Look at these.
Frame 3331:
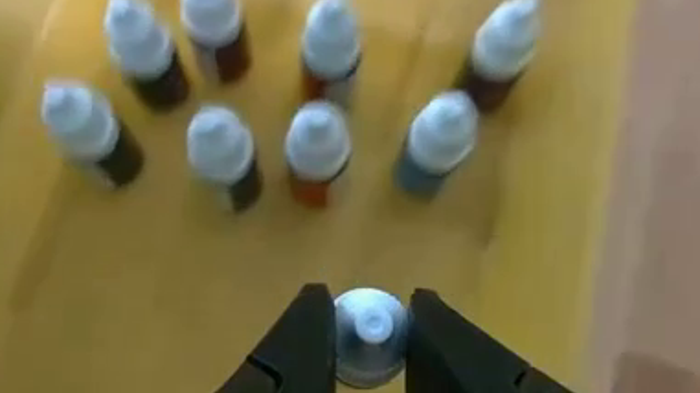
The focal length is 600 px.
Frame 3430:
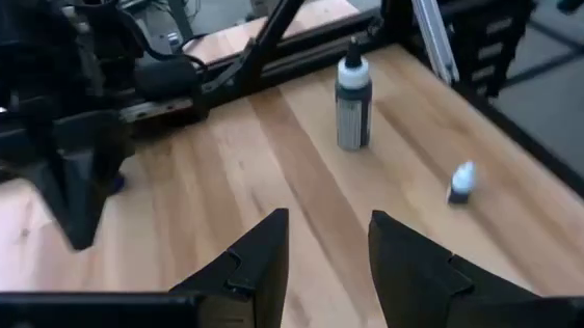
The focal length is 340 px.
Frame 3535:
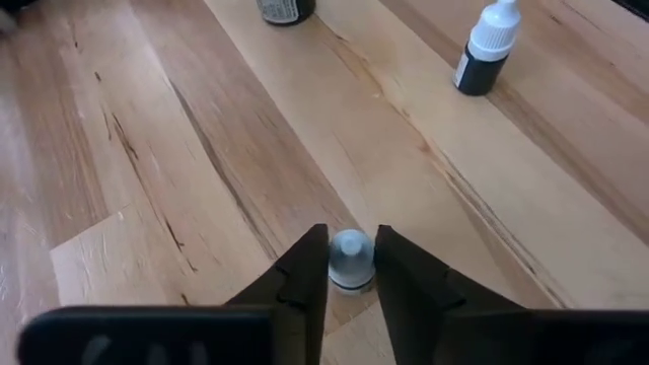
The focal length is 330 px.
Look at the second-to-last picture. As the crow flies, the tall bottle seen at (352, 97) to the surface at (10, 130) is 0.247 m.
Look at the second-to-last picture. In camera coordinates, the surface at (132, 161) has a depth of 0.405 m.
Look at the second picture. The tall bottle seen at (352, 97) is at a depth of 0.308 m.
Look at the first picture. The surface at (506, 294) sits 0.192 m from the camera.
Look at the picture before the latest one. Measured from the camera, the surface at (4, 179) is 0.416 m away.
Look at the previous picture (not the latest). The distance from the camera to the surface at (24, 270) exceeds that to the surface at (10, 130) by 0.129 m.
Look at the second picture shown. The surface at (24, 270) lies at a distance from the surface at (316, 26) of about 0.457 m.
